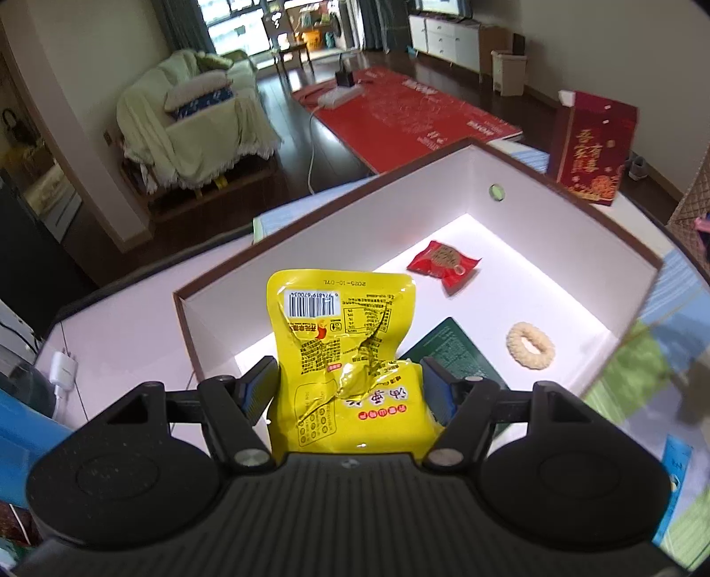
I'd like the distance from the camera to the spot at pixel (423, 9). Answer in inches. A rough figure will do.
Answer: roughly 118 in
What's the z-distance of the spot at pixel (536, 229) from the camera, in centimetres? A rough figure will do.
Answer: roughly 31 cm
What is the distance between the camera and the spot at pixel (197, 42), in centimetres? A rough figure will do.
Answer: roughly 302 cm
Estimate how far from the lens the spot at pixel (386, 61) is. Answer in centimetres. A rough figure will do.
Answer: roughly 338 cm
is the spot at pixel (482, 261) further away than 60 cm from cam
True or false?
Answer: false
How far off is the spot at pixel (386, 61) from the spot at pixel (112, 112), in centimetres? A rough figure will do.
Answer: roughly 316 cm
